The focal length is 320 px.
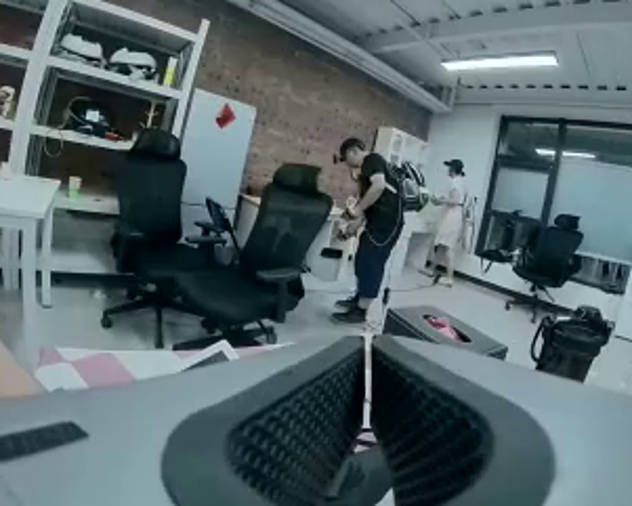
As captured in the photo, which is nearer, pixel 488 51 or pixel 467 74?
pixel 488 51

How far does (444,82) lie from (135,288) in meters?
4.724

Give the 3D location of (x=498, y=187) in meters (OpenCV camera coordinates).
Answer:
(2.807, -0.925, 4.294)

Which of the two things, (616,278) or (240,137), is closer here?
(240,137)

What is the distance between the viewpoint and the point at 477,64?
2.518 meters

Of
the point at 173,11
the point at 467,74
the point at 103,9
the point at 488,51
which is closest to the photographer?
the point at 103,9

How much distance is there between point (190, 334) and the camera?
6.849 feet

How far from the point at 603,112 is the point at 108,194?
5693 millimetres

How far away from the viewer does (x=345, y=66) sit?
350.0cm

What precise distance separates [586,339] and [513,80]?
4558 millimetres

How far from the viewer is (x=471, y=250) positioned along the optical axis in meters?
4.523

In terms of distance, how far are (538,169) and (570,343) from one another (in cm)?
464.5

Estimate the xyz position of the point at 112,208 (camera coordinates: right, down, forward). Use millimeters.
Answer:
(-1386, -244, 2017)

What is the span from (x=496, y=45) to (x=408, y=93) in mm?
1447

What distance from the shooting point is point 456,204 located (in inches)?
152.40

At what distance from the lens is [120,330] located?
1.946 meters

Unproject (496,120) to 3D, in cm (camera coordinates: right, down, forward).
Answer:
(273.4, -194.7, 401.0)

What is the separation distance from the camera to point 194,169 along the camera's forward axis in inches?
92.89

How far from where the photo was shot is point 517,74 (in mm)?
3177

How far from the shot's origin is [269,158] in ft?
11.071

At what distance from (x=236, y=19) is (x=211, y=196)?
1.811 meters

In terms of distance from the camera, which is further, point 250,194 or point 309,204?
point 250,194

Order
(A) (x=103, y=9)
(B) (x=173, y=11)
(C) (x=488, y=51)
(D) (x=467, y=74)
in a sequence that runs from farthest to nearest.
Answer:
(D) (x=467, y=74), (C) (x=488, y=51), (B) (x=173, y=11), (A) (x=103, y=9)
